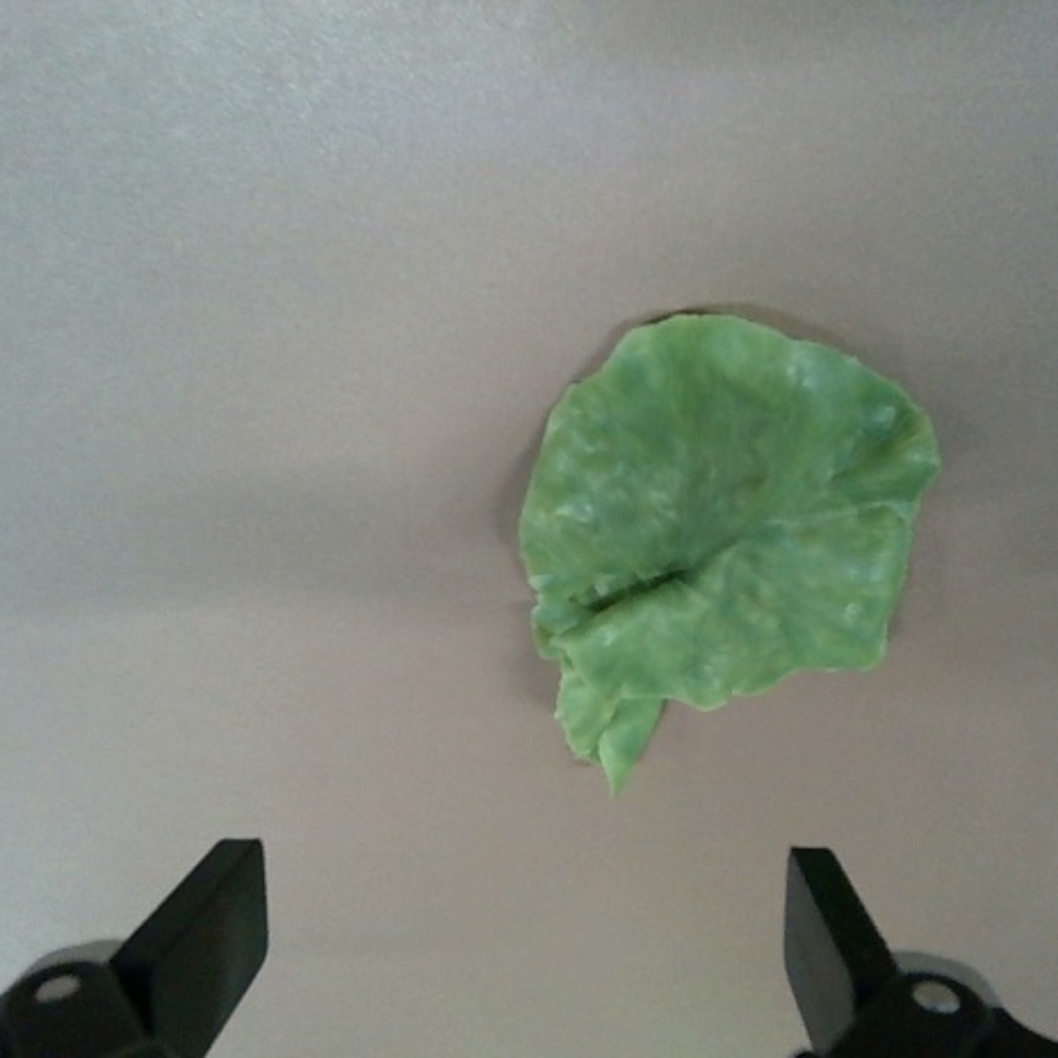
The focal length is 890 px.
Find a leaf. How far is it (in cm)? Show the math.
Location: (730, 477)
Edge pixels: (537, 604), (921, 413)
Apparent size = √((921 − 537)² + (604 − 413)²) = 429 px
True size ≈ 10.8 cm
Distance = focal length × true size ÷ apparent size = 890 × 10.8 ÷ 429 = 22.4 cm
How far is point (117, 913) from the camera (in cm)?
33.4
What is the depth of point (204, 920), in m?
0.126
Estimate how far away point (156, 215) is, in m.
0.195
